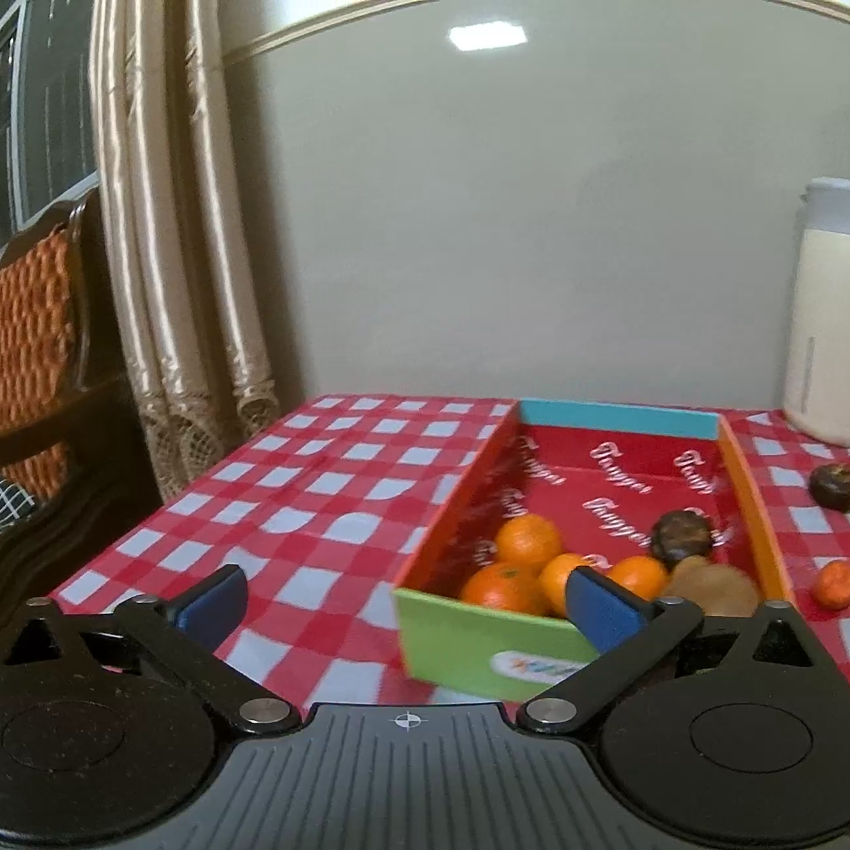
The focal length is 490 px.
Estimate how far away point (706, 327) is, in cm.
48.1
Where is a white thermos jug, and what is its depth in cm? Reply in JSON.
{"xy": [817, 397], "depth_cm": 35.4}
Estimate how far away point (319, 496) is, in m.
0.39
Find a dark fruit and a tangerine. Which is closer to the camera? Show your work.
Dark fruit: pixel (682, 535), depth ≈ 24.6 cm
Tangerine: pixel (497, 586), depth ≈ 21.5 cm
Depths: 21.5 < 24.6
Answer: tangerine
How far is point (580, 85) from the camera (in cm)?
41.6
